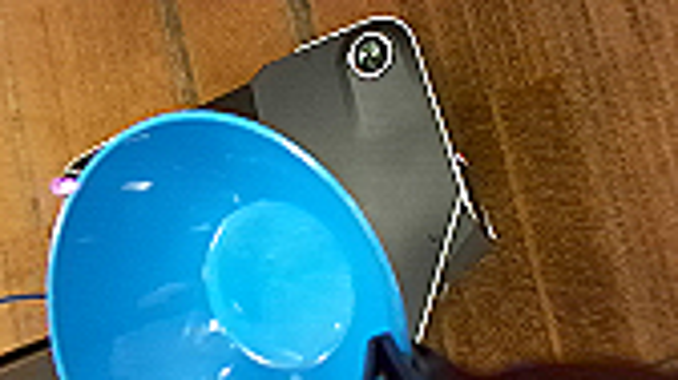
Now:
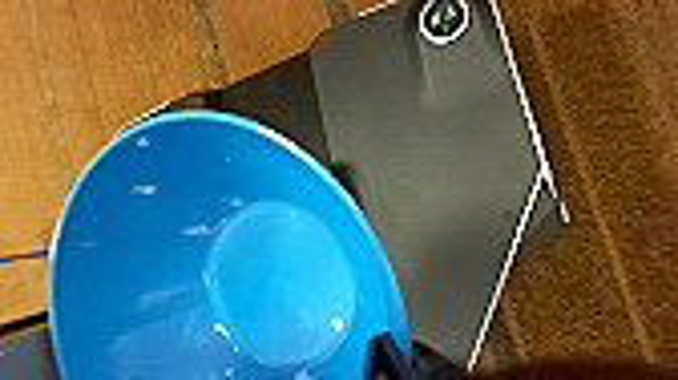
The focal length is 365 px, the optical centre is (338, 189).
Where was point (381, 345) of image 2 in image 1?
on the gripper
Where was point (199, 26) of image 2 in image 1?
[175, 54]
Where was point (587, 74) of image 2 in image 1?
[537, 146]
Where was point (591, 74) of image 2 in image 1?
[540, 146]
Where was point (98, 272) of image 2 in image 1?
moved
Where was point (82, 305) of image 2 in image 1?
moved
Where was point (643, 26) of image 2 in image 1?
[589, 107]
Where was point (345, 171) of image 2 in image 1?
hidden
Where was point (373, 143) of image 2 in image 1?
hidden
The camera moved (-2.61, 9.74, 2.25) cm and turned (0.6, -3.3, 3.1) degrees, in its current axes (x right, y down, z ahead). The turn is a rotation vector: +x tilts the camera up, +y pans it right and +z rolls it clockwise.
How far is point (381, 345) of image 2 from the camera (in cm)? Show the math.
Same point in image 1: it moves with the camera, so can't triangulate
Depth by eye ~ 11.2 cm
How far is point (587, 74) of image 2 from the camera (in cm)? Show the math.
Same point in image 1: (537, 146)
Lens distortion: small
Without the rotation = (537, 146) rotated by (-0.6, 3.3, -3.1) degrees = (562, 137)
Disparity in y = 137 - 74 = 63 px
Pixels from centre = 137 - 189 = -52 px
Depth = (focal length * move down - pixels from centre * move ahead) / disparity = (365 * 9.74 - (-52) * 2.25) / 63 = (3555.1 - (-117)) / 63 = 3672.1 / 63 = 58.3 cm
